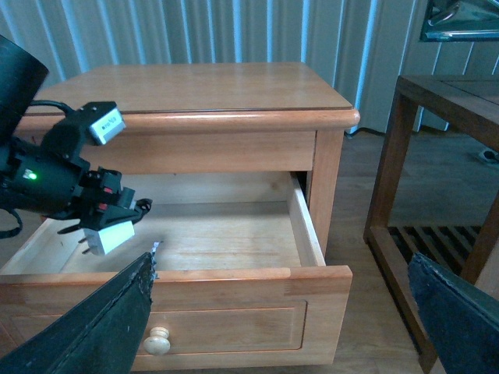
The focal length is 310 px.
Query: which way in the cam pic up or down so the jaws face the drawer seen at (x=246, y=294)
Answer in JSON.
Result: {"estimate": "down"}
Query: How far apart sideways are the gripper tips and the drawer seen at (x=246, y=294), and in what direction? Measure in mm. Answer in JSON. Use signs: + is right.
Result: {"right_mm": -11}
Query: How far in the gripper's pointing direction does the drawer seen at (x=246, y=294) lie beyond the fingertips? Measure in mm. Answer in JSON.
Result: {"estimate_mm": 125}
